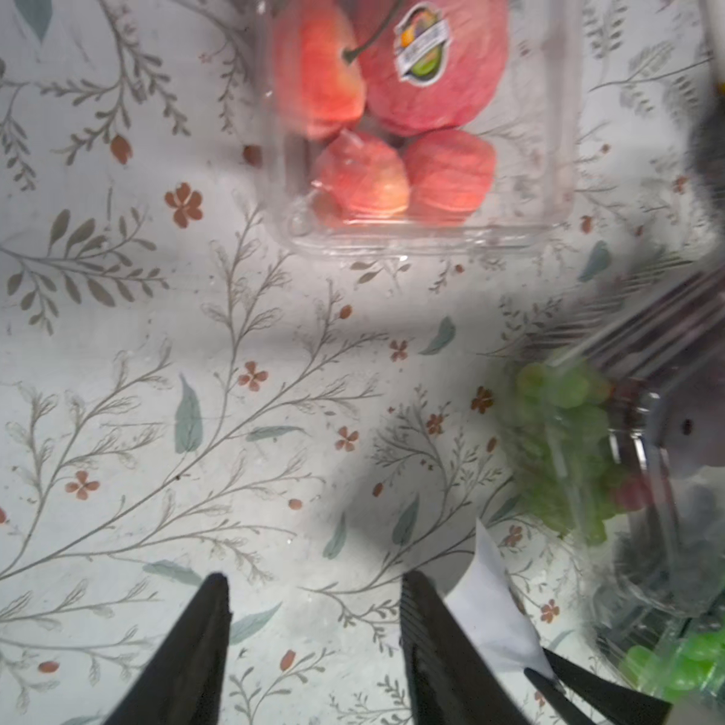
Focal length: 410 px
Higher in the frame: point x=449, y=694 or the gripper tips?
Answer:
The gripper tips
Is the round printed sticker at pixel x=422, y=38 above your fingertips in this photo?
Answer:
Yes
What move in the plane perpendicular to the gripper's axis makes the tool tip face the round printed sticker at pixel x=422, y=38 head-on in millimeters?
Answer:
Right 36 millimeters, up 116 millimeters
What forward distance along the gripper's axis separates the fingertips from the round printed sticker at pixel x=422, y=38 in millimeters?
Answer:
101 millimeters
